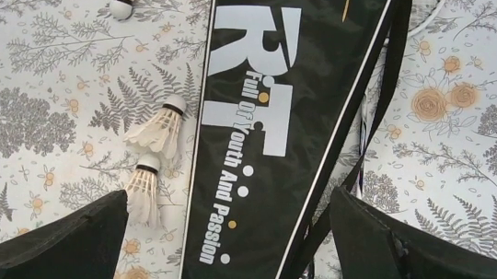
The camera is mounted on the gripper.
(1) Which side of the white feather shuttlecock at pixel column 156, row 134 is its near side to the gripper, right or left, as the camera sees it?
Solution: right
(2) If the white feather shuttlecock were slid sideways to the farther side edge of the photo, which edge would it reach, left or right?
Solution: right
